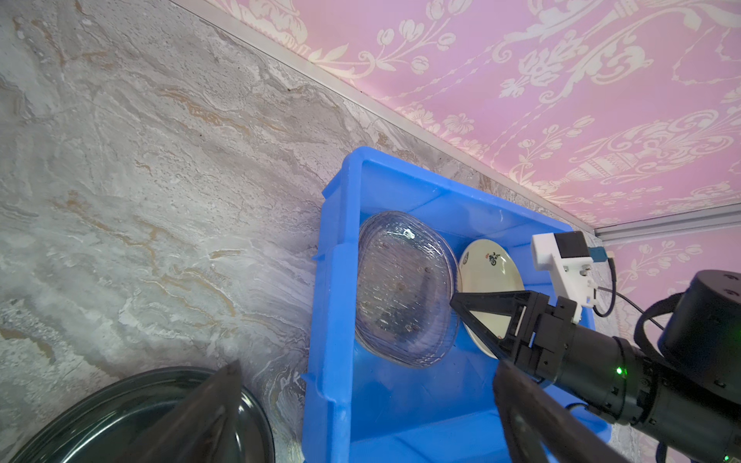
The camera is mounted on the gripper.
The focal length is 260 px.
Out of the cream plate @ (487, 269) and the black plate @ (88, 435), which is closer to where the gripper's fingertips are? The black plate
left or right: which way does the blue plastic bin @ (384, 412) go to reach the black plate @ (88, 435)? Left
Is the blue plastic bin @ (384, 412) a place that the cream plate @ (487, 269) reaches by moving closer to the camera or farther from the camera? Closer
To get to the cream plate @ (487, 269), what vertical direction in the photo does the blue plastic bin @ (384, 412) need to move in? Up
